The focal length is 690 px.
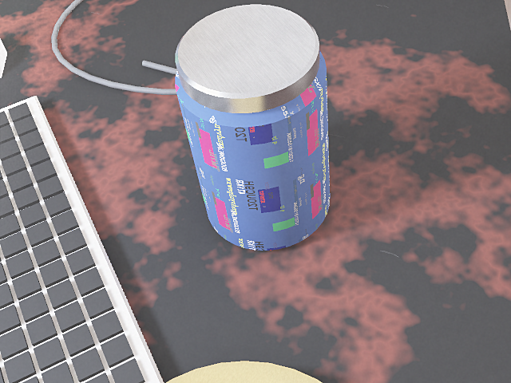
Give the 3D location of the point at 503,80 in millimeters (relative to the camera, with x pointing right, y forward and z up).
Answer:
(201, 556, 90)

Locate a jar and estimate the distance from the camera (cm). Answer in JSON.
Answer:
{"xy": [257, 123], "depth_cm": 37.5}

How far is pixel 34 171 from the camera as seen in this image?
0.52 m

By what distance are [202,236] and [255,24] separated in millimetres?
161

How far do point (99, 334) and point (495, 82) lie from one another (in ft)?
1.20

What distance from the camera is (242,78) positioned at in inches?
14.61

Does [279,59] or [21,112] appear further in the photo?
[21,112]

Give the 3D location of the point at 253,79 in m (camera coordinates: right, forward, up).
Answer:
(-0.001, 0.370, 0.060)

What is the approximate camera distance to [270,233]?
0.45 meters

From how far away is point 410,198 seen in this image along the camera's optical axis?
490 millimetres

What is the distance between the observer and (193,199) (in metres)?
0.51

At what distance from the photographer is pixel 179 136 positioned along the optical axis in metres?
0.55

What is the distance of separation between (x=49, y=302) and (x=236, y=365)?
13.6 centimetres

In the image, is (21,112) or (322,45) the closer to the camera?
(21,112)

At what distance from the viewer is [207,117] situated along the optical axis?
1.251 ft

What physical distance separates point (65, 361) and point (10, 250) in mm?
101

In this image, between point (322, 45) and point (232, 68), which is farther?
point (322, 45)

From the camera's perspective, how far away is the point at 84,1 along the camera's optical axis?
69.0cm
